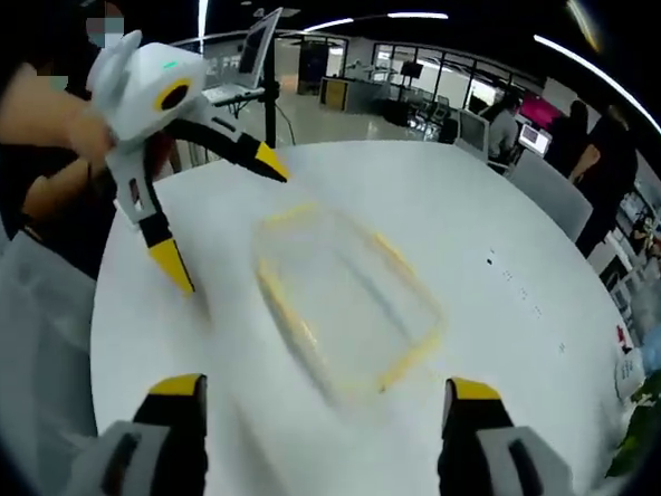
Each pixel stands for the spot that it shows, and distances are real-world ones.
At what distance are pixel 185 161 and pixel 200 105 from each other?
2.069 m

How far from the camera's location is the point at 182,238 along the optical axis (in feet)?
0.968

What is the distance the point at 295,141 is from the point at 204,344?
263.2 cm

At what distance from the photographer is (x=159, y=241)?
14.0 cm

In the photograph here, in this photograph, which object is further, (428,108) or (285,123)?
(428,108)

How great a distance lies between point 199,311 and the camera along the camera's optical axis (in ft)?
0.723

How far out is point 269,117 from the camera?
0.694m

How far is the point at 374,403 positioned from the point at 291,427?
76 mm

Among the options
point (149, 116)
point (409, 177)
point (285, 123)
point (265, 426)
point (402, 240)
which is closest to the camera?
point (149, 116)

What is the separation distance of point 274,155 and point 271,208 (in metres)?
0.151

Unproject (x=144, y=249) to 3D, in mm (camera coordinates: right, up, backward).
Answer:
(-279, 4, -272)

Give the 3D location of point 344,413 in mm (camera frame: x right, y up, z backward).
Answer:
(13, -143, -166)

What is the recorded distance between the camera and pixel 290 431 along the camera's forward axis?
0.150 meters

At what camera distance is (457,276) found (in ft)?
0.975

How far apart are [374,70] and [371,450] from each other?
5391 mm

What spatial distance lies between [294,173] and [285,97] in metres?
5.379

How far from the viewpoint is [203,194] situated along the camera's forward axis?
1.244 ft

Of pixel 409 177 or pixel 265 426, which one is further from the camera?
pixel 409 177

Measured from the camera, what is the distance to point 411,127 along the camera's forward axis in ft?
12.263

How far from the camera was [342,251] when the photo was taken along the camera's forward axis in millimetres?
306

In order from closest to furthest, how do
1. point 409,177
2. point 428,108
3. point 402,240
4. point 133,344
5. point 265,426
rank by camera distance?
point 265,426 → point 133,344 → point 402,240 → point 409,177 → point 428,108

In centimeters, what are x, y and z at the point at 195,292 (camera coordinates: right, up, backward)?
(-15.6, -4.9, -23.6)

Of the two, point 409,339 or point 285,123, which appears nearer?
point 409,339
